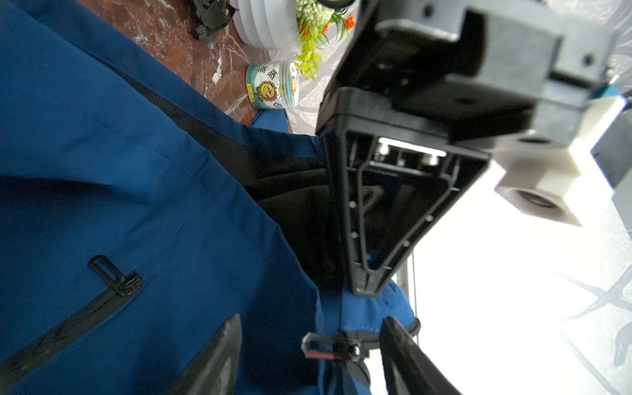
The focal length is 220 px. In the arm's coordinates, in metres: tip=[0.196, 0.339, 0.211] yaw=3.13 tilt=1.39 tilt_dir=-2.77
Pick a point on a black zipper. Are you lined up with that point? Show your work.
Black zipper: at (89, 314)
Where the gripper would land if lowered vertically: (36, 293)
Offset right in the picture: about 0.013 m
Offset up in the picture: about -0.018 m
Picture right, in the arm's axes = (cos(yaw), sin(yaw)) = (cos(3.13), sin(3.13)) = (-1.000, 0.012)
Picture up, in the arm's axes = (-sin(yaw), cos(yaw)) = (-0.012, -1.000)
Move = offset right * picture right + offset up * picture up = 0.013 * (-1.000, 0.012) + (-0.018) * (-0.012, -1.000) = (-0.013, 0.018) m
New position = tip + move = (0.196, 0.339) + (-0.013, 0.018) = (0.183, 0.357) m
Length of the move = sqrt((-0.013)^2 + 0.018^2) = 0.022 m
Lined up (within 0.02 m)? 0.022 >= 0.02, so no
